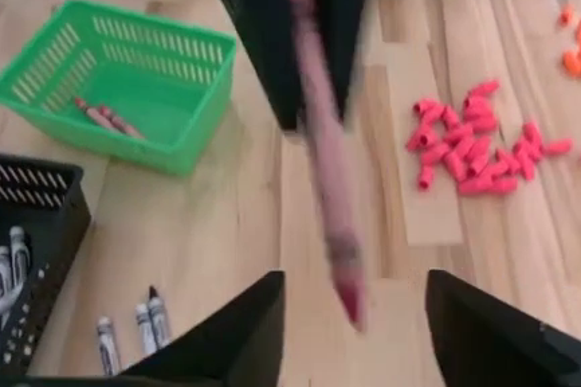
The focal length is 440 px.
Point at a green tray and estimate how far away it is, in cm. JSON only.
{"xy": [112, 55], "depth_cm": 38.3}
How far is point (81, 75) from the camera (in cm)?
37.2
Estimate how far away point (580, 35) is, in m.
0.42
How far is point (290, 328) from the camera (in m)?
0.29
